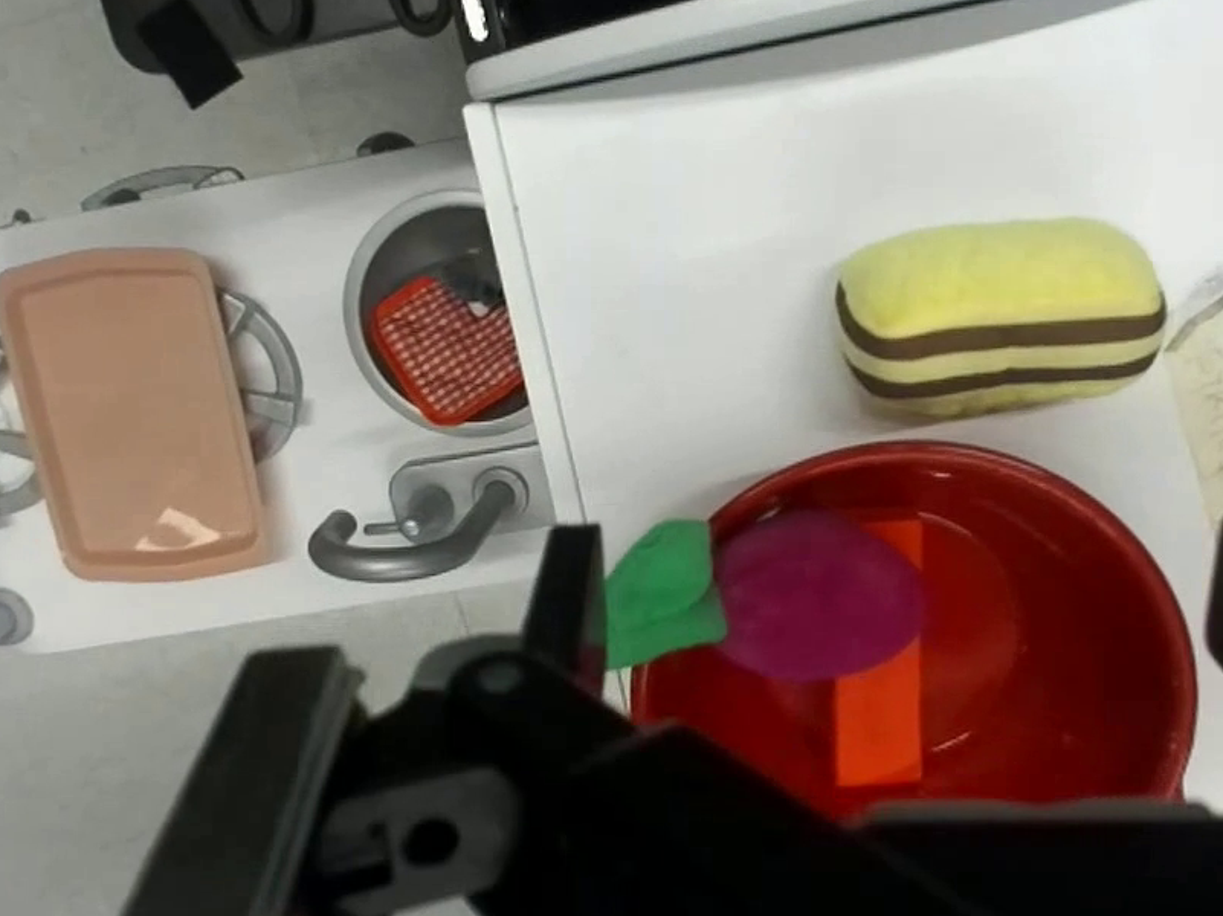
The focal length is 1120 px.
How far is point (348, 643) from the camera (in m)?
1.275
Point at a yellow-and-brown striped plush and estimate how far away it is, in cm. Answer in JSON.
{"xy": [1003, 307], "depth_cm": 29.0}
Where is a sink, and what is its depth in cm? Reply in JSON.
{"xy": [402, 254], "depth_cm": 74.0}
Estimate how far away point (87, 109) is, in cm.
115.3
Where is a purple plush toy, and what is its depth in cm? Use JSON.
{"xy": [817, 597], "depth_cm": 29.9}
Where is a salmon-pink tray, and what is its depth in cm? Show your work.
Position in the image: (130, 412)
Endpoints: (94, 250), (173, 580)
Size in the image = √((173 − 94)² + (580 − 250)²) = 339 px
Physical size ≈ 22.4 cm
Depth = focal length × physical size ÷ size in the image = 1120 × 22.4 ÷ 339 = 74.0 cm
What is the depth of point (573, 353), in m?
0.349
